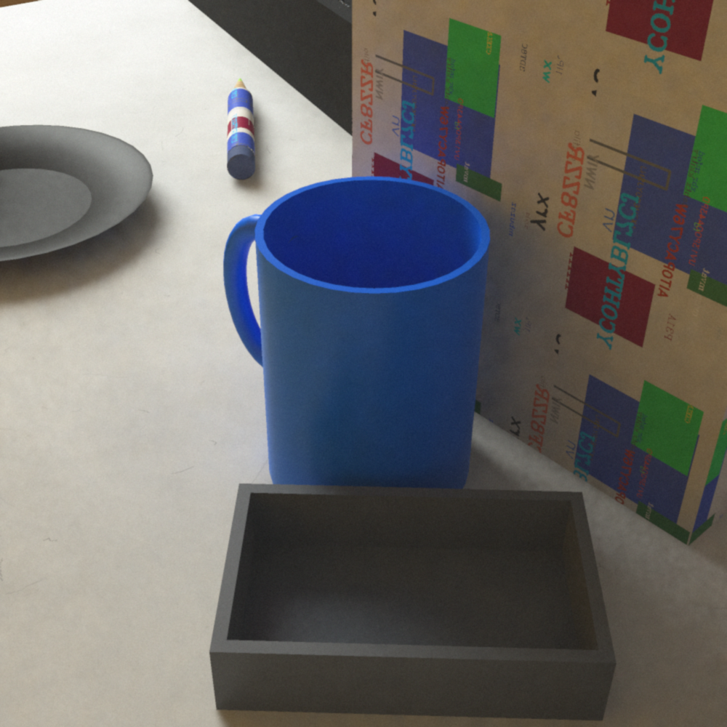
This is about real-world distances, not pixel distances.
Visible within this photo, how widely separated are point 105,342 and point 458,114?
0.212 m

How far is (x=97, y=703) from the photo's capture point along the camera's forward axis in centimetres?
34.7

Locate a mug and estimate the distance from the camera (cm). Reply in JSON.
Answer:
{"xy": [365, 347], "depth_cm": 35.8}

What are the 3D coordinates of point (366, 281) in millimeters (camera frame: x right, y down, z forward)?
(1, -34, 437)

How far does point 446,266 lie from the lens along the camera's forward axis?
1.369 feet

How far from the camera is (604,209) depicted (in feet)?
1.209

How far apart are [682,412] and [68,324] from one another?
29.9 cm

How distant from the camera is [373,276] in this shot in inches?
17.17

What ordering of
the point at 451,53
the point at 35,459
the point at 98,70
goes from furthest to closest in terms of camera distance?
the point at 98,70, the point at 35,459, the point at 451,53

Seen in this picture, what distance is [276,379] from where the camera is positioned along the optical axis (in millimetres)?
390

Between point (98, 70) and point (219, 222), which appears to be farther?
point (98, 70)

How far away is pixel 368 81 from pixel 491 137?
0.067m

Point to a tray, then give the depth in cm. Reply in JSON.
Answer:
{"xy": [411, 597], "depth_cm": 38.1}

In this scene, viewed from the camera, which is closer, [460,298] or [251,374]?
[460,298]

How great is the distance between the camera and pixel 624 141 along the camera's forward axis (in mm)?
351

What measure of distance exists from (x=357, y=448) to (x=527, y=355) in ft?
0.290

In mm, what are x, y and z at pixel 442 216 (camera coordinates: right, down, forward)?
(30, -57, 407)

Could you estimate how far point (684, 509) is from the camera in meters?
0.399

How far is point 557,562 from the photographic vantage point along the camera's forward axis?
15.55 inches
